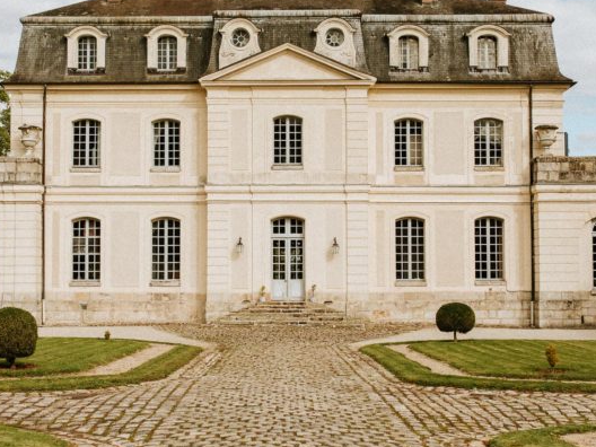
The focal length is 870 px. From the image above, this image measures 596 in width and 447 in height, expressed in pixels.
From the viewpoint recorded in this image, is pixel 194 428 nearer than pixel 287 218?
Yes

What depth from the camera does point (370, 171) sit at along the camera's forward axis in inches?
1148

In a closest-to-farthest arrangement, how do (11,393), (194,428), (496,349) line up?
(194,428) → (11,393) → (496,349)

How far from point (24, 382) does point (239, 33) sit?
17.7 metres

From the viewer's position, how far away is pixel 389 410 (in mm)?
11603

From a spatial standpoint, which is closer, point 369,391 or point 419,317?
point 369,391

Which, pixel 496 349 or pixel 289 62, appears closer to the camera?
pixel 496 349

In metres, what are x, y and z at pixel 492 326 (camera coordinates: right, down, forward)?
(6.34, 3.36, 28.22)

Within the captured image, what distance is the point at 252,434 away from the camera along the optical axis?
9615 millimetres

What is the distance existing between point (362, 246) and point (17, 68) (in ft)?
43.7

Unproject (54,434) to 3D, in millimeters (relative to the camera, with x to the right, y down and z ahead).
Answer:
(-2821, 2440, 10030)

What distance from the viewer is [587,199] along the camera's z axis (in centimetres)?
2796

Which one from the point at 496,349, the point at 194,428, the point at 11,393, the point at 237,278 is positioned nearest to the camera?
the point at 194,428

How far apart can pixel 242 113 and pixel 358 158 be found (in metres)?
4.13

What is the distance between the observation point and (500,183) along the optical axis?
95.5 ft

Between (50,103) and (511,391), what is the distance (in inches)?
832

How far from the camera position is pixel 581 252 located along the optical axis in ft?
92.1

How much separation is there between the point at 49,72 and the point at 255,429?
2273 centimetres

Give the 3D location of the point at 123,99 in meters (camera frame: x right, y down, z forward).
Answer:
(-5.96, -4.23, 29.57)

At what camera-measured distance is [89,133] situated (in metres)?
29.7

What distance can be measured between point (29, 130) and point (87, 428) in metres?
19.8

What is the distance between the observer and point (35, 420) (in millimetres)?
10803

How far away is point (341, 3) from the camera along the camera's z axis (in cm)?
3038
